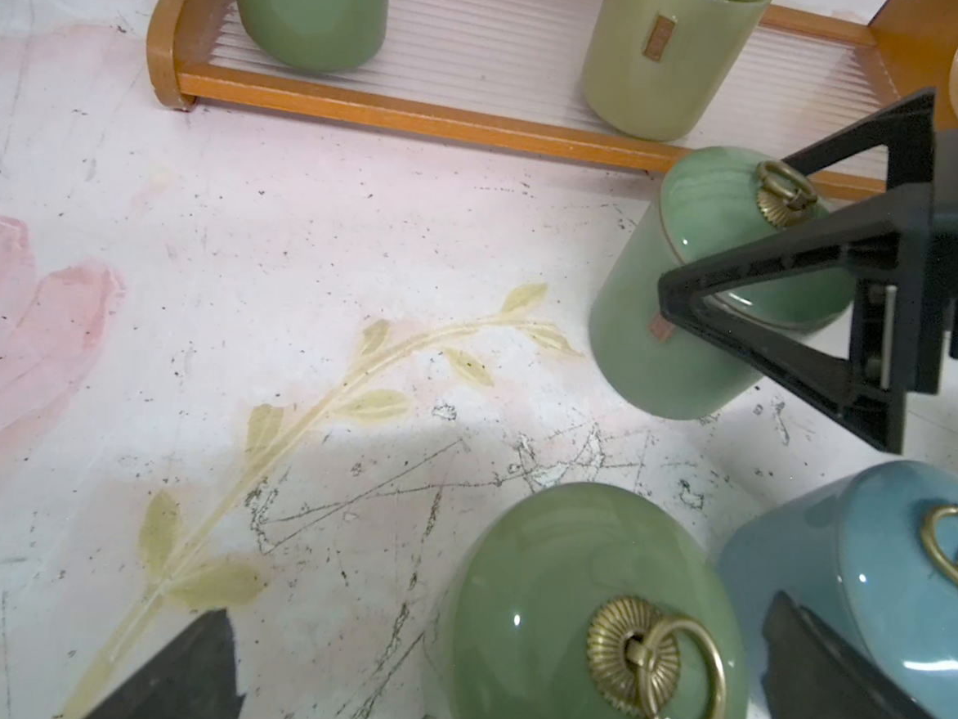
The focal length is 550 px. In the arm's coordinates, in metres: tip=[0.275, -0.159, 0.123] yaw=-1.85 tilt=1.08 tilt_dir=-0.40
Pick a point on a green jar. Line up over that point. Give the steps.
Green jar: at (583, 600)
Spot straight below the gripper: (473, 661)
Gap right in the picture ≈ 0.023 m
Gap up in the picture ≈ 0.011 m
Picture right, in the arm's axes = (cos(yaw), sin(yaw)) = (cos(-1.85), sin(-1.85)) = (-0.276, -0.961)
Picture up, in the arm's axes = (-sin(yaw), cos(yaw)) = (0.961, -0.276)
Move = gap right × picture right + gap up × picture up = 0.023 × (-0.276, -0.961) + 0.011 × (0.961, -0.276) = (0.004, -0.025) m
Goal = tip + move = (0.275, -0.159) + (0.004, -0.025) = (0.279, -0.184) m
Length of the move = √(0.004² + (-0.025)²) = 0.025 m
Lined up before the move (within 0.02 m)? 0.025 ≥ 0.02, so no
